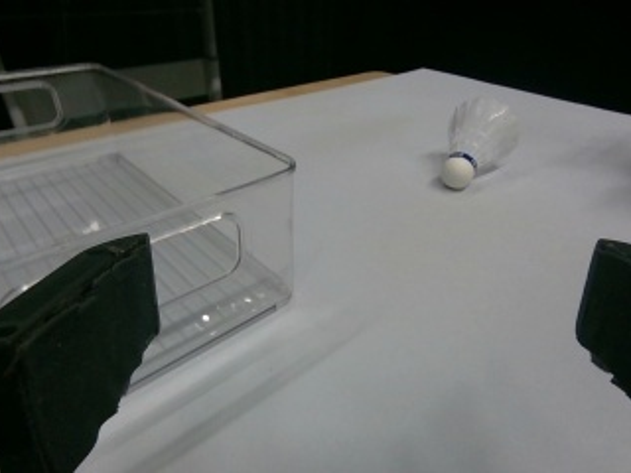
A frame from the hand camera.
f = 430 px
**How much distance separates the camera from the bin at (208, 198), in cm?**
Its depth is about 16.3 centimeters.

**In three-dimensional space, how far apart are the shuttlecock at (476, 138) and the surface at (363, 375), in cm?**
The distance is about 23.8 centimeters.

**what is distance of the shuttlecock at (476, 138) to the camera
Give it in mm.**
347 millimeters from the camera.

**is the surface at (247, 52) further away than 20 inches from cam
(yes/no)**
Yes

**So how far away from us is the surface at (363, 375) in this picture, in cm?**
It's 19.2 centimeters away.

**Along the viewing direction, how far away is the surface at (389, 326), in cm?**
The depth is 21.8 centimeters.

